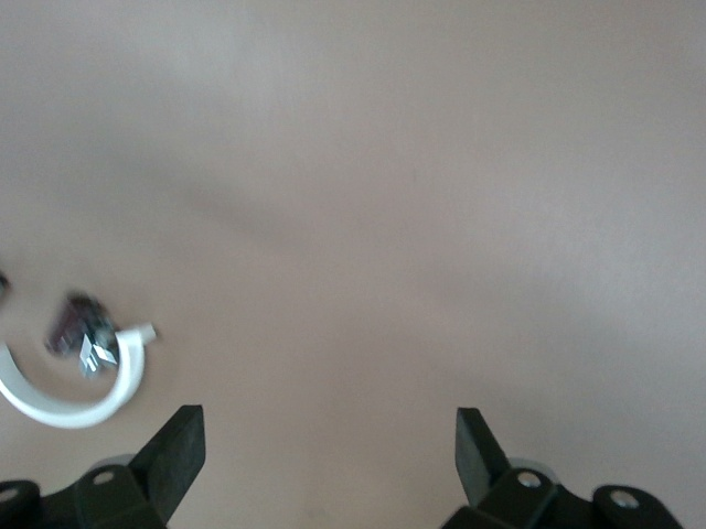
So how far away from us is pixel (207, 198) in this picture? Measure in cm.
~41.0 centimeters
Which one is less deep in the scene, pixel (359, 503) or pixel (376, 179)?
pixel (376, 179)
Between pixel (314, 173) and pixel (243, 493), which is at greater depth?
pixel (243, 493)
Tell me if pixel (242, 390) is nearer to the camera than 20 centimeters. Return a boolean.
false
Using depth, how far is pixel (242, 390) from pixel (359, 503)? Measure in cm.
~18.1 centimeters
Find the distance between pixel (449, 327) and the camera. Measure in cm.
~42.0 centimeters
